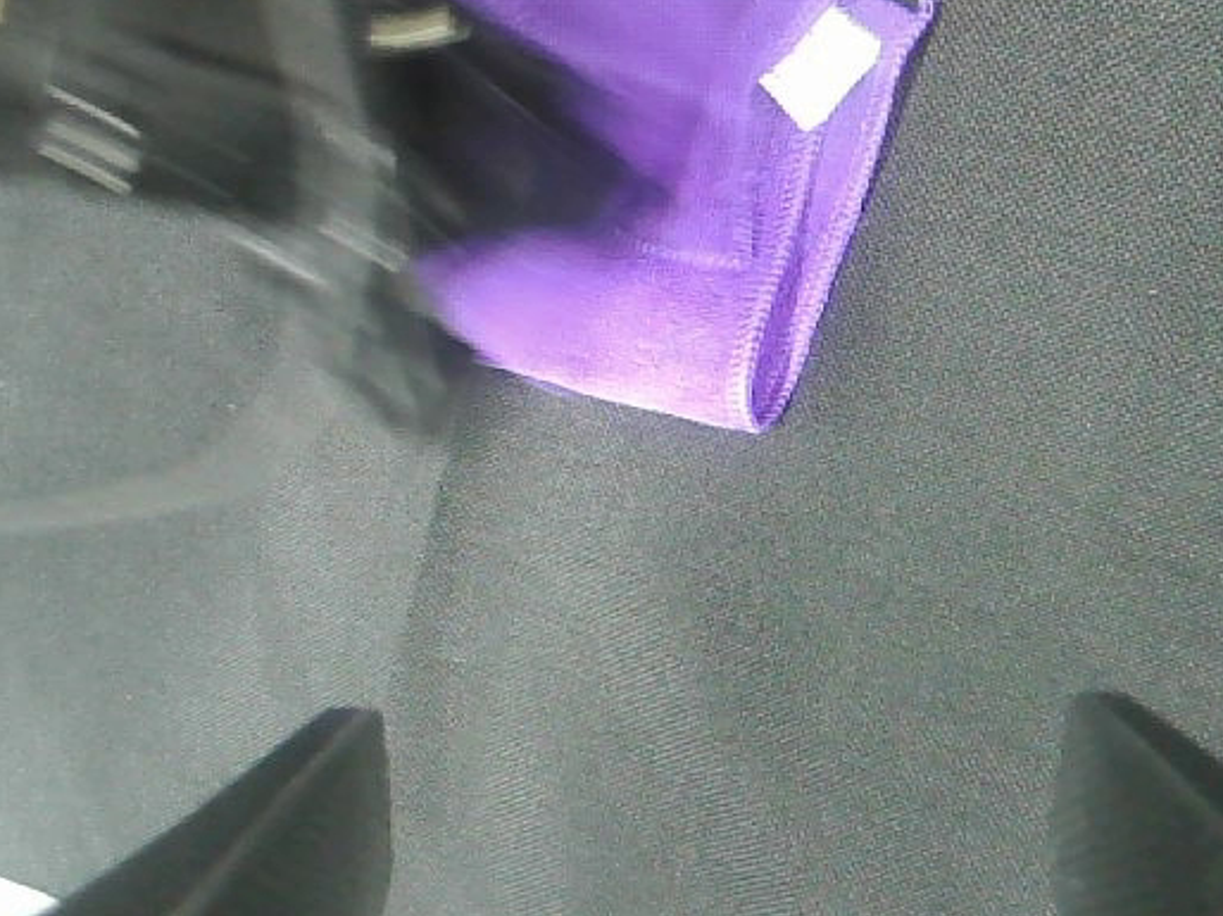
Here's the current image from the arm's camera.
What would you say the width of the small white tag @ 838,51 is?

0.7 inches

Find the depth of the small white tag @ 838,51.

11.9 inches

